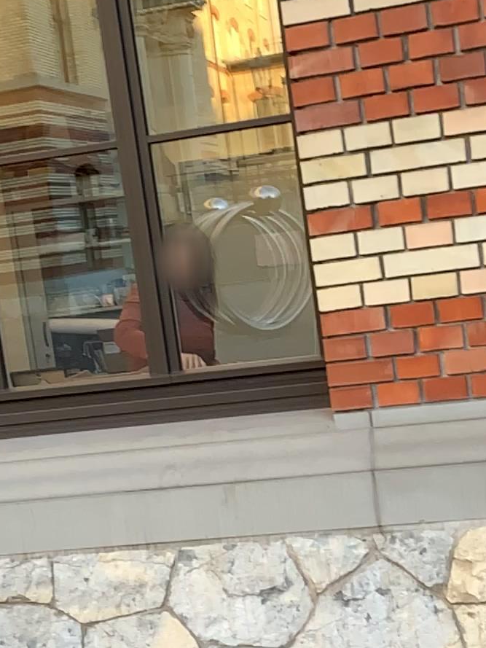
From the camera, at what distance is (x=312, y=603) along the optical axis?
3.17 m

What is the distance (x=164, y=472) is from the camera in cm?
327

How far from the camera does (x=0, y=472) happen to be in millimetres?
3396

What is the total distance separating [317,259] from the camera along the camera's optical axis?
3.18 m

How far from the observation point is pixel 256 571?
320cm

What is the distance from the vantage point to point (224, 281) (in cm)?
422

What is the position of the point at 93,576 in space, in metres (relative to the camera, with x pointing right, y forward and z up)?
(-0.43, 3.30, -0.72)

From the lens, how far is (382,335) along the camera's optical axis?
10.4 ft

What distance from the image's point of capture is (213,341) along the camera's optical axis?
14.0ft

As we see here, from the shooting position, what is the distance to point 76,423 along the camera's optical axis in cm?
347

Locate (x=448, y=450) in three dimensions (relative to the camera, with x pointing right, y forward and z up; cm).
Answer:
(55, 308, -34)

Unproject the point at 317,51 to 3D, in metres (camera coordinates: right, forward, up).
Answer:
(0.20, 3.10, 0.73)
